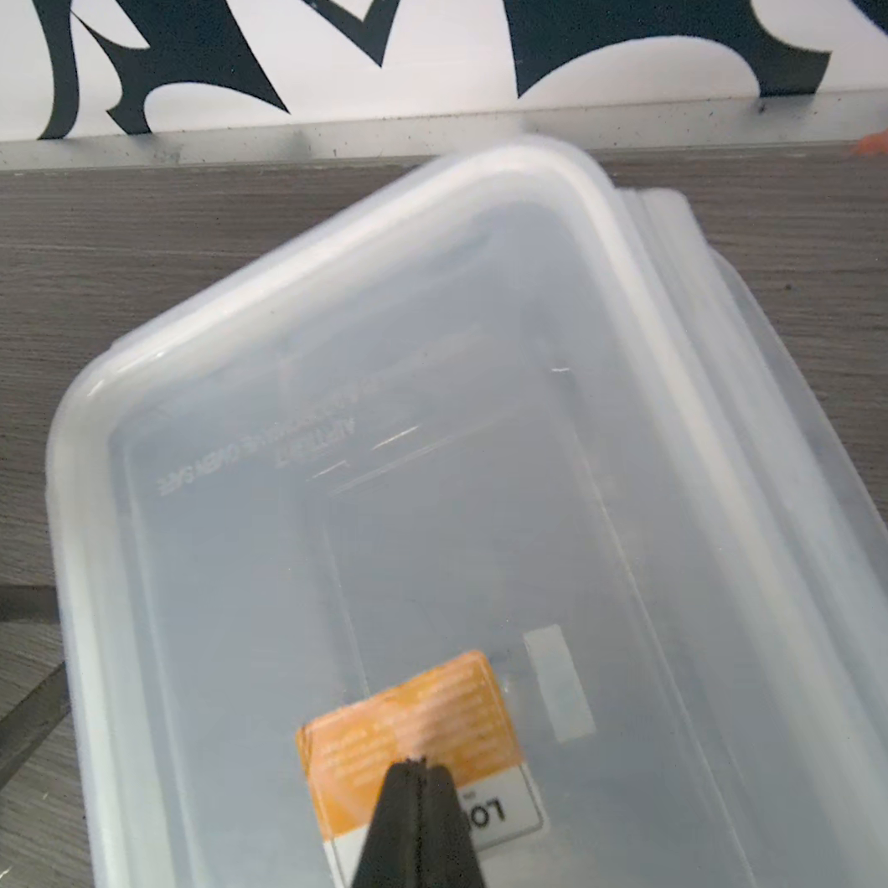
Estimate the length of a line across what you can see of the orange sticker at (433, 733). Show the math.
Real size ≈ 4.0 cm
Endpoints: (308, 783), (504, 705)
Size in the image = sqrt((504 - 308)^2 + (783 - 705)^2) = 211 px
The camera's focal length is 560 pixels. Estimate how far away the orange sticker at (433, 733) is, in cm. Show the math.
Distance = focal length * real size / size in the image = 560 * 4.0 / 211 = 10.6 cm
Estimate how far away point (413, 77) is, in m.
0.26
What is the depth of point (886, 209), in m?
0.20
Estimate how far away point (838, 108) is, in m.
0.22
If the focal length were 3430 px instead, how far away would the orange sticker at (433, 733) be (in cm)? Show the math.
Distance = focal length * real size / size in the image = 3430 * 4.0 / 211 = 65.0 cm
